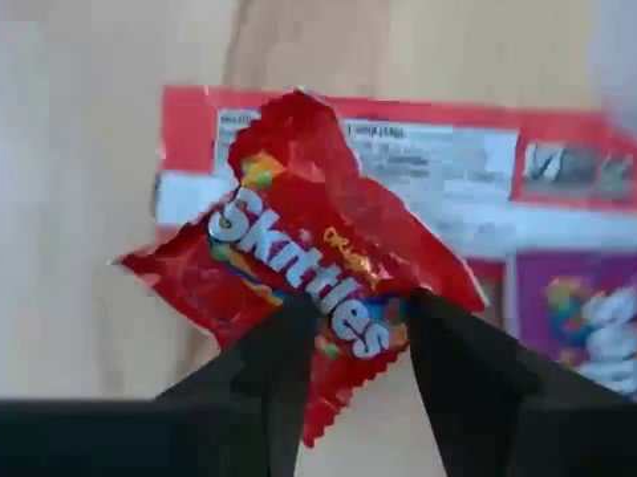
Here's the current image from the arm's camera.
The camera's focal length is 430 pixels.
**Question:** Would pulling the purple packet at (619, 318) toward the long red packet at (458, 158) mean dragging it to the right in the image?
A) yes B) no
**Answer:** B)

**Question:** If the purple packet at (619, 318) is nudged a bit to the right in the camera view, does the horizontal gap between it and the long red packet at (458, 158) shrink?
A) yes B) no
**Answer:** B)

